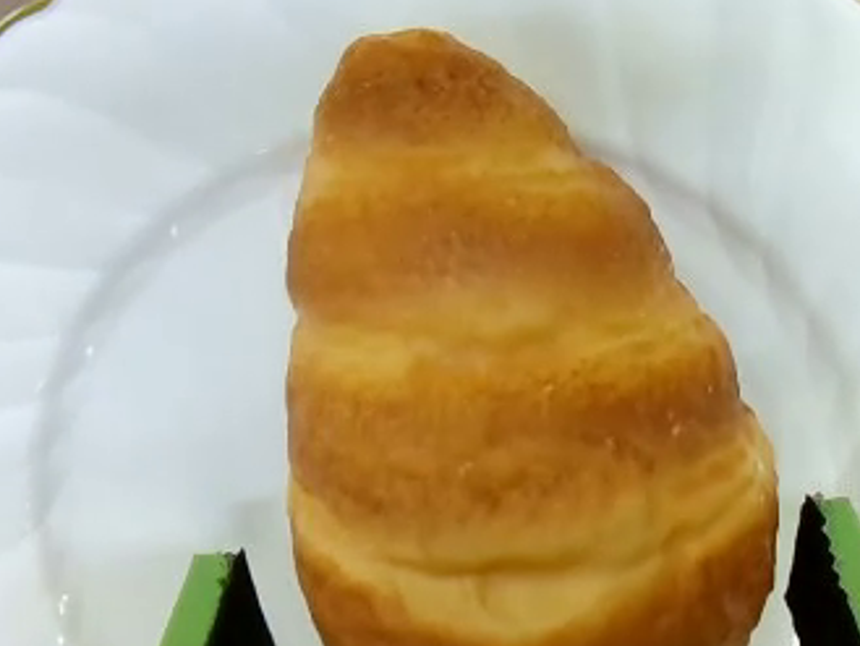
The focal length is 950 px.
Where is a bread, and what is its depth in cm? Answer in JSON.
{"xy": [534, 487], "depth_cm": 11.2}
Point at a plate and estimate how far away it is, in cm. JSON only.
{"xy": [64, 325], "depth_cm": 14.8}
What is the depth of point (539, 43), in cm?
13.4
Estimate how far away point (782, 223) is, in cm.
14.0
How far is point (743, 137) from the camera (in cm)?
13.7
